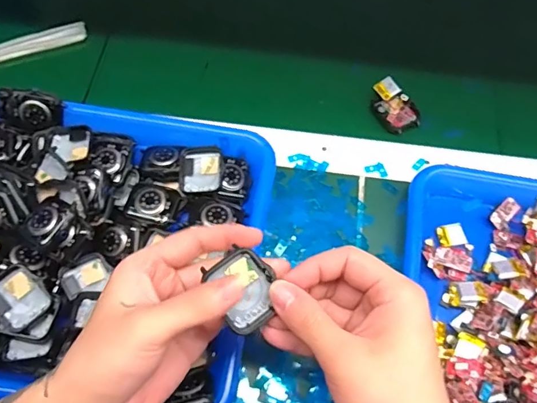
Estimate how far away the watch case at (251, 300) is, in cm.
26.7
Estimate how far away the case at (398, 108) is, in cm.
45.3
